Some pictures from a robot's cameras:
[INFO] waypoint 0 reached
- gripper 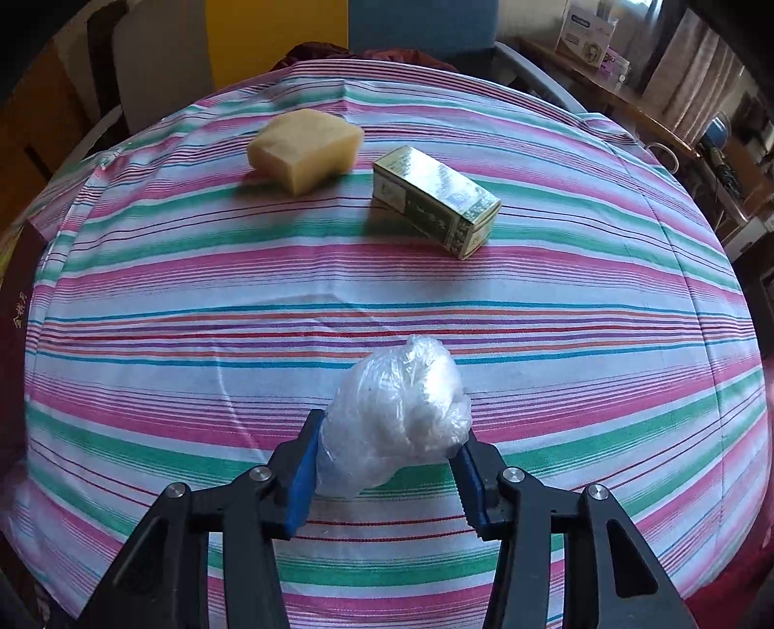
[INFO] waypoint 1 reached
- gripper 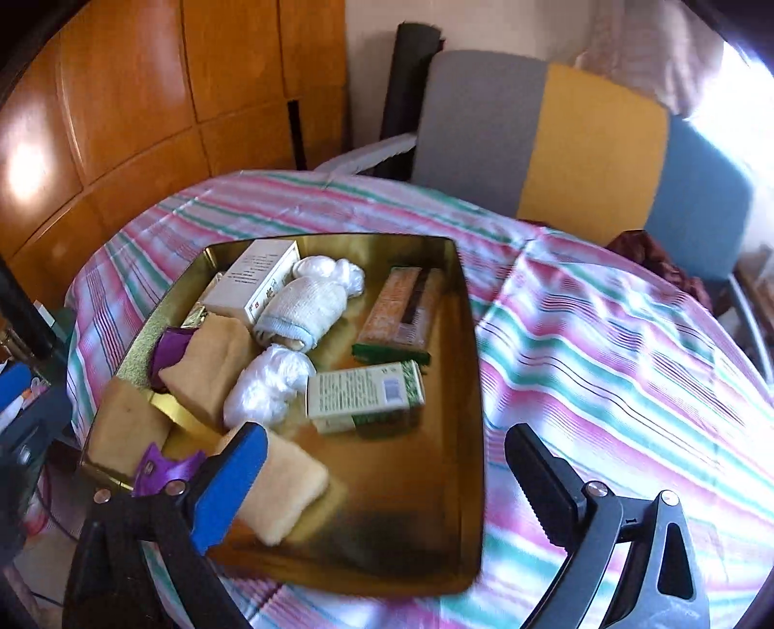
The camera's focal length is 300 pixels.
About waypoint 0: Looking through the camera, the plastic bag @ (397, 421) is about 8.9 centimeters away.
